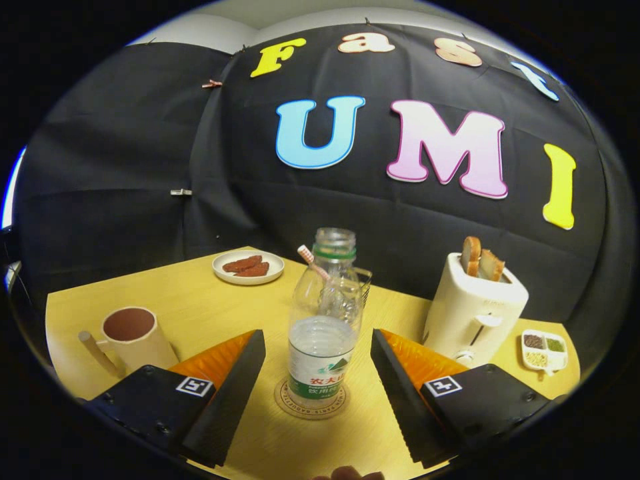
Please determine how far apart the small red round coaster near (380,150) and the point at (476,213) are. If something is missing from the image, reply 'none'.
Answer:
none
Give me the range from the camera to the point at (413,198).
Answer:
Around 20.4 inches.
